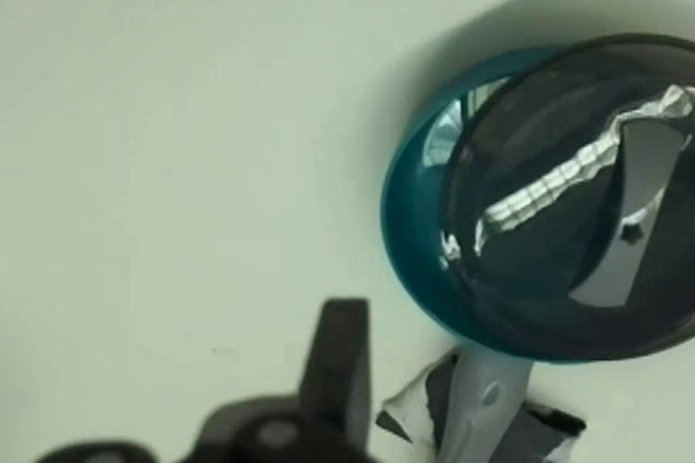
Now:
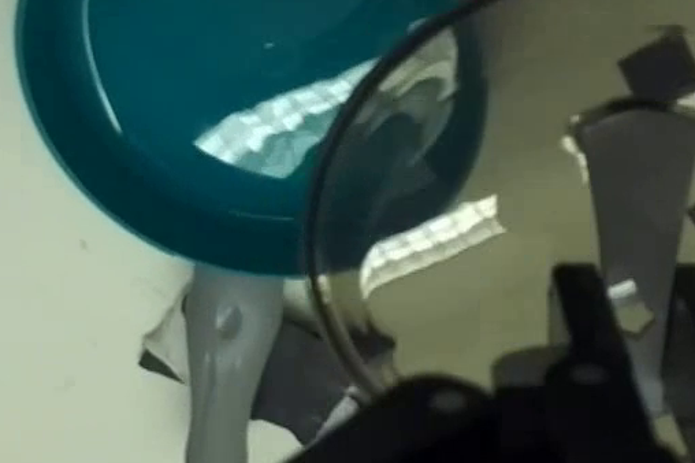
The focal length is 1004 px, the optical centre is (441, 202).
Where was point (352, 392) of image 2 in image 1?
[548, 460]
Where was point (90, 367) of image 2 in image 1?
hidden
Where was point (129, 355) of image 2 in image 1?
[366, 413]
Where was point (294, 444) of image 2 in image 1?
out of view
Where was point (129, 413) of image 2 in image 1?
hidden
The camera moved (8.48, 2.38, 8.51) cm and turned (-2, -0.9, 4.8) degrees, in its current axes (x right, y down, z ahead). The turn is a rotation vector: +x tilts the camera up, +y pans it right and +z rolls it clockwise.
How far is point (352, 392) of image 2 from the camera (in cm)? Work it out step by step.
Match in image 1: (548, 460)
Lens distortion: small
Without the rotation = (548, 460) rotated by (2, 0.9, -4.8) degrees = (583, 413)
Parallax in x = 583 - 352 = 231 px
Pixels from centre = 583 - 441 = 142 px
Depth = (focal length · move right - pixels from centre · move ahead) / parallax = (1004 · 8.48 - 142 · 8.51) / 231 = (8513.92 - 1208.42) / 231 = 7305.5 / 231 = 31.6 cm
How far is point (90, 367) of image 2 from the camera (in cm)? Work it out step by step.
Match in image 1: hidden, so can't triangulate
Depth ≈ 33.4 cm
